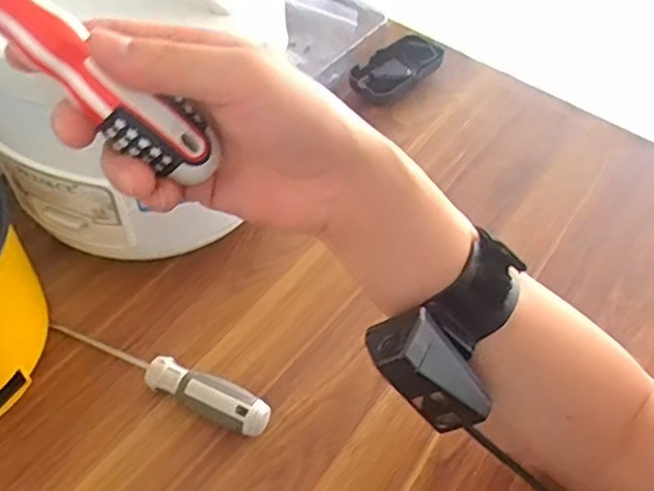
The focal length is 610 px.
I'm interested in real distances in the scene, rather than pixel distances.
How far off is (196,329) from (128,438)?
9.1 cm

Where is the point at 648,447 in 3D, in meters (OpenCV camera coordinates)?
(0.169, 0.106, 0.320)

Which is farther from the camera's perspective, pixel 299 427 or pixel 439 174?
pixel 439 174

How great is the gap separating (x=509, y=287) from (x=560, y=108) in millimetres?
401

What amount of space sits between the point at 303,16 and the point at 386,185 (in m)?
0.47

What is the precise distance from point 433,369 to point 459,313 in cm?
3.8

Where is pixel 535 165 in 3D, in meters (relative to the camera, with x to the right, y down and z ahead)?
(0.202, -0.077, 0.590)

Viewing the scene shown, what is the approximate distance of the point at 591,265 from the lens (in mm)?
520

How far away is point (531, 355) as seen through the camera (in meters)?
0.32

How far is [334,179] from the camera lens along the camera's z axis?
27.4cm

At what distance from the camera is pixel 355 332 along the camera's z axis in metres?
0.45

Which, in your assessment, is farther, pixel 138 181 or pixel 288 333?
pixel 288 333

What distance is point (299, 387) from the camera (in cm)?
43.5

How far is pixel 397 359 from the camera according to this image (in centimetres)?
27.8

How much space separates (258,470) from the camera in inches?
15.65

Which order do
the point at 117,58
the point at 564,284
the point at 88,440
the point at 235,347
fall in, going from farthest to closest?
the point at 564,284
the point at 235,347
the point at 88,440
the point at 117,58

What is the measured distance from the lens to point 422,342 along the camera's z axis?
0.914 ft

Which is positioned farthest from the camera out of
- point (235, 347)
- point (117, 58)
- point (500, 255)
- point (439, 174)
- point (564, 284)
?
point (439, 174)

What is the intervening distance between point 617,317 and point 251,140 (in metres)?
0.37

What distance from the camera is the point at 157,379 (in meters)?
0.42

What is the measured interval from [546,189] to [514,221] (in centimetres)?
4.9

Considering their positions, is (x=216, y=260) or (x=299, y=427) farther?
(x=216, y=260)

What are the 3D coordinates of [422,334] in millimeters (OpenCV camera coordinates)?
(44, 41, 281)
